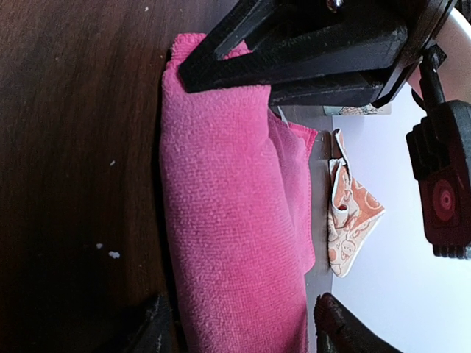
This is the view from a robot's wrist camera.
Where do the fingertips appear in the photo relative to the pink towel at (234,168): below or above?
below

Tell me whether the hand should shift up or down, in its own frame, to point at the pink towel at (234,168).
up

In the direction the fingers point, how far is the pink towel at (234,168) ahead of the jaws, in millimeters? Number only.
15

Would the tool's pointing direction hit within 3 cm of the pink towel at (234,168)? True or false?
false

